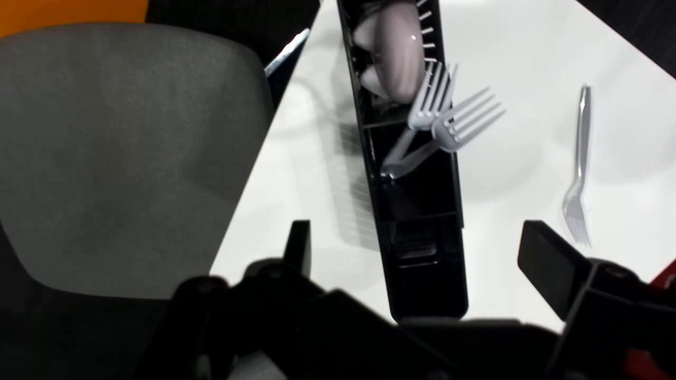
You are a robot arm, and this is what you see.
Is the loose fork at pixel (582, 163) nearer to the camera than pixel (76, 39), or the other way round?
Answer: the loose fork at pixel (582, 163)
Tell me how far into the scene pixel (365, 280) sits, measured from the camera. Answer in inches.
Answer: 17.6 inches
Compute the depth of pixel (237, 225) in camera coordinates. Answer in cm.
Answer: 45.3 centimetres
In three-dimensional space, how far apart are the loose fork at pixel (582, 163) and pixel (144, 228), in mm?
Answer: 691 millimetres
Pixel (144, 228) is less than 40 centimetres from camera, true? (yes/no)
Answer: no
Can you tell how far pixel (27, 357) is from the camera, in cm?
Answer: 137.5 centimetres
